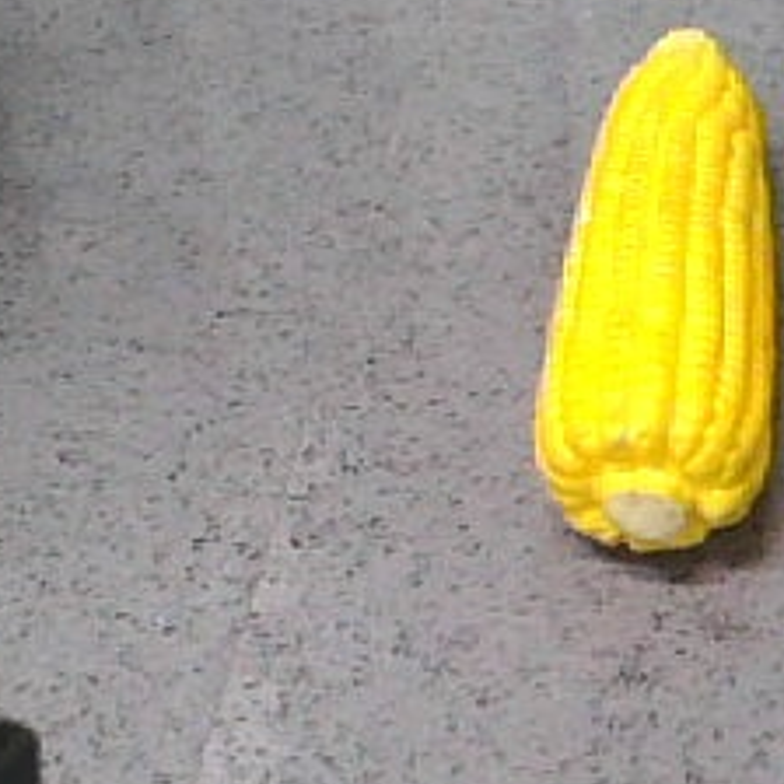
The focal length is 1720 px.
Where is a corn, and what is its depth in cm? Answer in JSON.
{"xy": [652, 432], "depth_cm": 35.2}
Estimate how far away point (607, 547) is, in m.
0.38
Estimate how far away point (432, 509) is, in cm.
39.5
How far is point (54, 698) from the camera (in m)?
0.36
